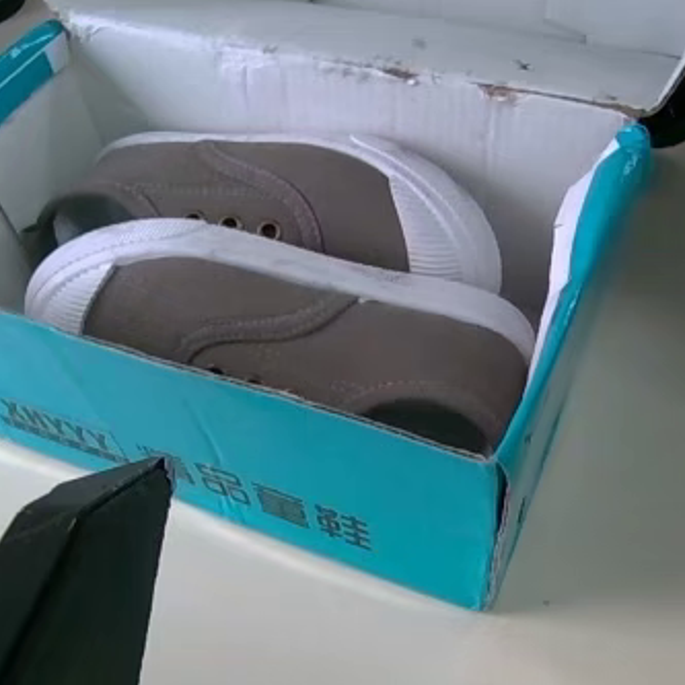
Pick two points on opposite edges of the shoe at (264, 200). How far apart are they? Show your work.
Actual size ~ 14.5 cm
Edge pixels: (76, 186), (486, 218)
Apparent size = sqrt((486 - 76)**2 + (218 - 186)**2) = 411 px
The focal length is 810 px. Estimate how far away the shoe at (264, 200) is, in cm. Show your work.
Depth = focal length * actual size / apparent size = 810 * 14.5 / 411 = 28.6 cm
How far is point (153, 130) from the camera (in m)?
0.316
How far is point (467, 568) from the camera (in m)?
0.217
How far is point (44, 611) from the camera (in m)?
0.066
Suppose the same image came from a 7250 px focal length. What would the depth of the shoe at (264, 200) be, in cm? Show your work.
Depth = focal length * actual size / apparent size = 7250 * 14.5 / 411 = 255.8 cm
